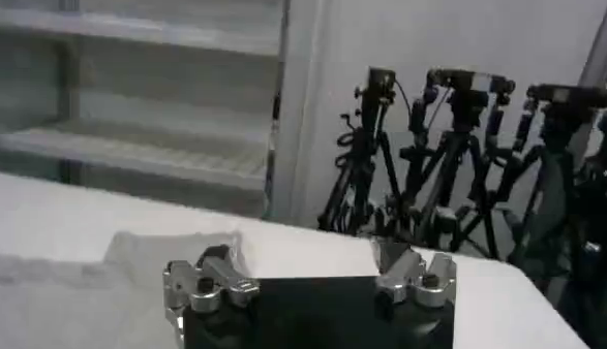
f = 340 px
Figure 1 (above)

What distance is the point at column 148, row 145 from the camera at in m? 1.119 meters
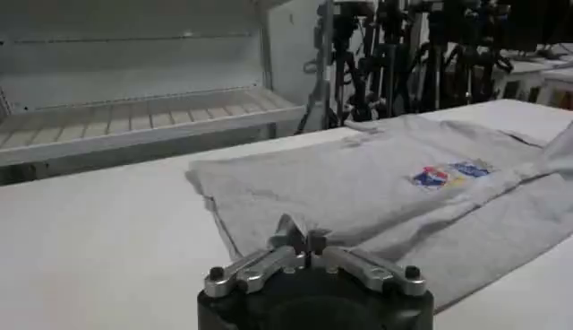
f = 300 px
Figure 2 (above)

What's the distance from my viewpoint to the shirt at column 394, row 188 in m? 0.401 meters
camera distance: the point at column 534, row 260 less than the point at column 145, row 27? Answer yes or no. yes
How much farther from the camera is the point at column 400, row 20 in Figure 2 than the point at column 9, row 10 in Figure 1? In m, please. 0.269 meters
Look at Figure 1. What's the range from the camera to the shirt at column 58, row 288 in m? 0.354 meters
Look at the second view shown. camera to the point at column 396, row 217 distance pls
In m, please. 0.342 meters
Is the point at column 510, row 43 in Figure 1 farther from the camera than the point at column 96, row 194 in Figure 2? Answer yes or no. yes
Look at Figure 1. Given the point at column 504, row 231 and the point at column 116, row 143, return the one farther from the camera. the point at column 504, row 231
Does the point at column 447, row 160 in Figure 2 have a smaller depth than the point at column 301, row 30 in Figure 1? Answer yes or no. yes
